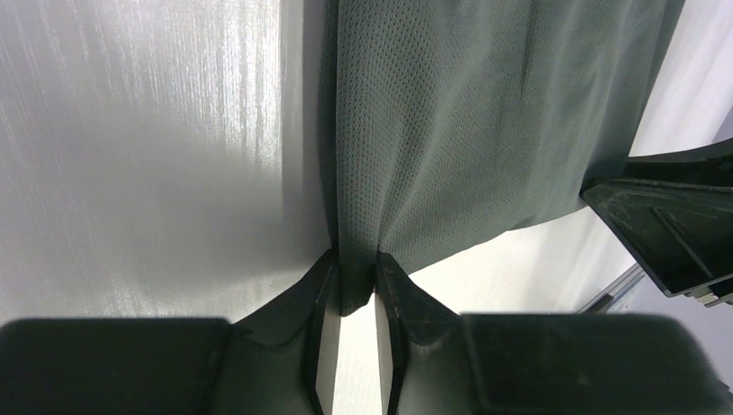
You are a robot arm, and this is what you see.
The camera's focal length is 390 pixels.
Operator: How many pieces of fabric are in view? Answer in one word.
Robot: One
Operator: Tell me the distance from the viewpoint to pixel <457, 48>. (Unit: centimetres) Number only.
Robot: 13.5
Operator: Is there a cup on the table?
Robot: No, there is no cup in view.
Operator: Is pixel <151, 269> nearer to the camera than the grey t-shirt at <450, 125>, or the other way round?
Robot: pixel <151, 269>
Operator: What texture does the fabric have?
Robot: Fine mesh with tiny holes
